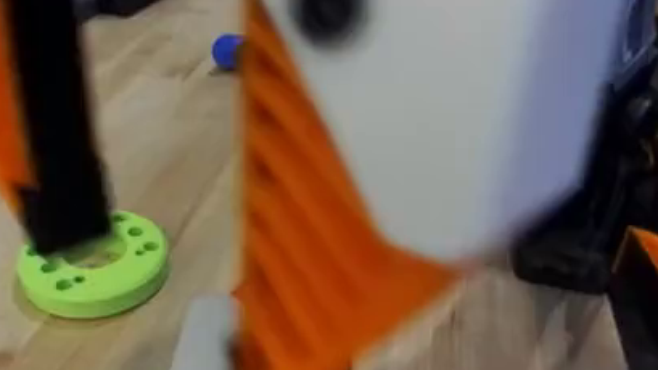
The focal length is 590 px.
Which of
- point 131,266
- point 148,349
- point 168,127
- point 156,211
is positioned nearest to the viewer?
point 148,349

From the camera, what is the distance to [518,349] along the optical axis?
365 mm

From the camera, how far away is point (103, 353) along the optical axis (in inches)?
13.04

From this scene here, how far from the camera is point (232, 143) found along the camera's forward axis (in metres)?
0.54

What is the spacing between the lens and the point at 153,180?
476 mm

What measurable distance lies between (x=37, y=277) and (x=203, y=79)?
1.109ft

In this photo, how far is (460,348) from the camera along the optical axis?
361mm

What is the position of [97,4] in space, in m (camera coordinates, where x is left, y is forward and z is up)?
(0.282, 0.742, 0.220)

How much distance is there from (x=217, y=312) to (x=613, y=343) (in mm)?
326

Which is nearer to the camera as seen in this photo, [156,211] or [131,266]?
[131,266]

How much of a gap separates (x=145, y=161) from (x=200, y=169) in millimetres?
46

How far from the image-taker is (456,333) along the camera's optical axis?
1.218 feet

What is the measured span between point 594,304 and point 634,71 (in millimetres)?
162

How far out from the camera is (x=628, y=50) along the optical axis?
1.244 ft

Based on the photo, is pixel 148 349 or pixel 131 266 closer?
pixel 148 349

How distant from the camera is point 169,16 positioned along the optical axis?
78.0 cm

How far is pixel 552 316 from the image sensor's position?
393mm

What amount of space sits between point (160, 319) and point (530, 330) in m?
0.24

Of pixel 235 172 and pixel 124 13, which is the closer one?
pixel 235 172

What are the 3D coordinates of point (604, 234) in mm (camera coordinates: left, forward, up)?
(-204, 427, -36)

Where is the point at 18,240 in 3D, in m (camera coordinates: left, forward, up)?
(0.210, 0.402, -0.038)

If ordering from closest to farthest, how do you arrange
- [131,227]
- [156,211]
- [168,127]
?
[131,227], [156,211], [168,127]

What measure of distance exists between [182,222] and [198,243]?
27 mm
